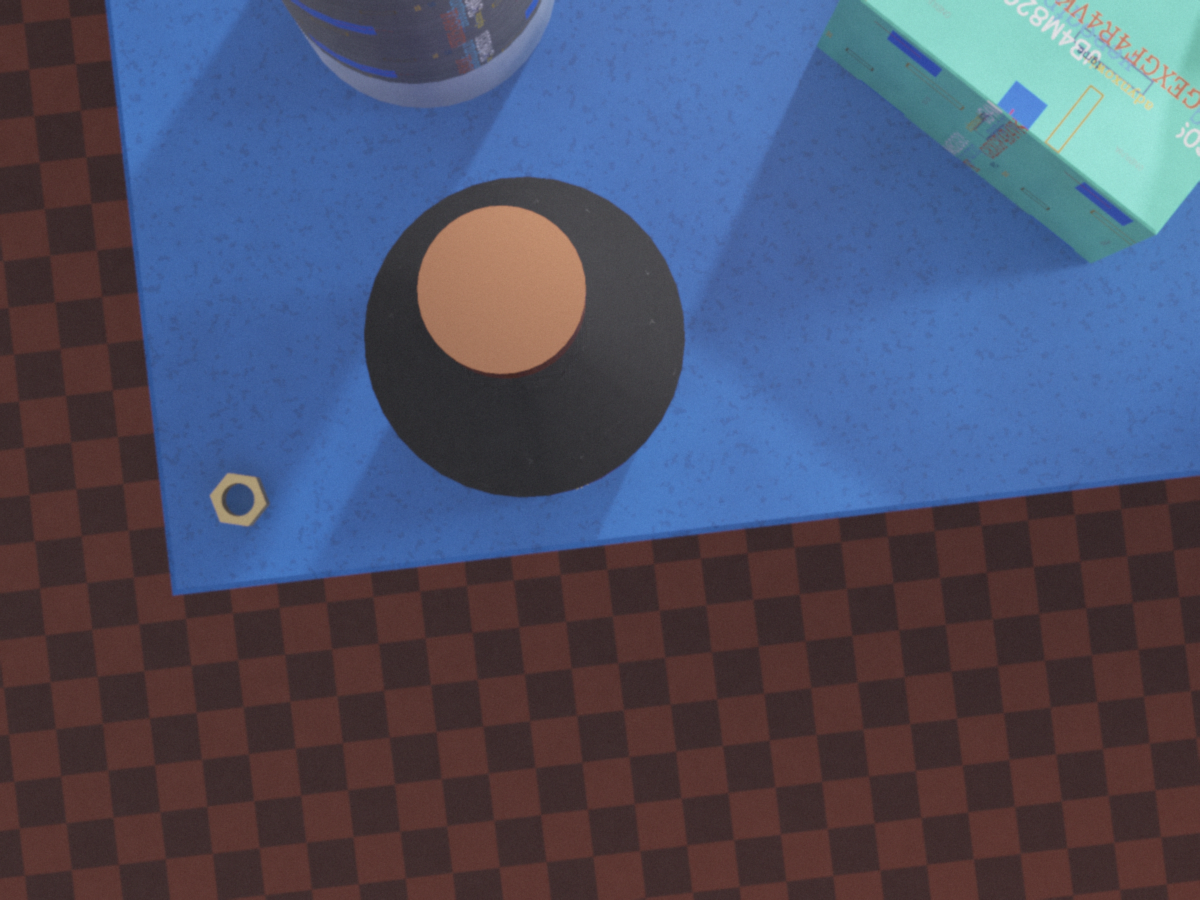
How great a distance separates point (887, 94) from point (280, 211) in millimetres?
203

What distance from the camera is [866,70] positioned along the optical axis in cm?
64.0

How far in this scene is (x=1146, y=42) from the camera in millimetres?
579

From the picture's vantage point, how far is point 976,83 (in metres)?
0.578

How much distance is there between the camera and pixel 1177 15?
57.9 centimetres

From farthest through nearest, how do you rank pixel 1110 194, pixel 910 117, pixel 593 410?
pixel 910 117 → pixel 1110 194 → pixel 593 410

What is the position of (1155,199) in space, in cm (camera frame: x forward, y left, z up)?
(57.8, -16.2, 7.3)

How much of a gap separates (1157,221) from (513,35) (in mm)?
201

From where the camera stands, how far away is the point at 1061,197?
612mm

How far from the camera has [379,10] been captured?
520 millimetres

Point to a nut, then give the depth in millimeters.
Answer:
[222, 504], 646 millimeters

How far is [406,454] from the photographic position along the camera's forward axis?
654 mm

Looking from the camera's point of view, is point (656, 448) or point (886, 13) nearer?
point (886, 13)

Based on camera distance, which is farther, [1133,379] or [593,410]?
[1133,379]

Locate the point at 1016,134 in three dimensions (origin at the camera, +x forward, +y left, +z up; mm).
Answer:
(588, -123, 93)

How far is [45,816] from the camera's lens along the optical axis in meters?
1.463

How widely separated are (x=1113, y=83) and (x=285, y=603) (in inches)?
39.00
